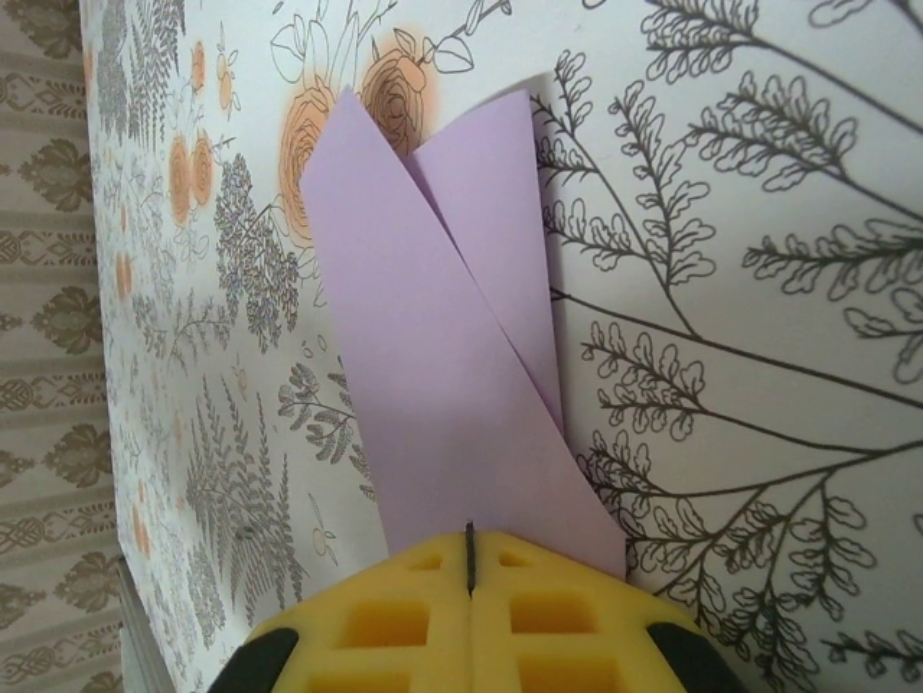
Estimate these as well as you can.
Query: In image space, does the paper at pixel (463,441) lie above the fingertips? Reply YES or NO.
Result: YES
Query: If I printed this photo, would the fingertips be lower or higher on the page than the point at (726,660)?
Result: higher
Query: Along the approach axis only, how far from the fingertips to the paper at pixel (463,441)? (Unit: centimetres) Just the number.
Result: 1.5
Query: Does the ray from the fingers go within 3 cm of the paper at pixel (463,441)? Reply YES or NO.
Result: YES
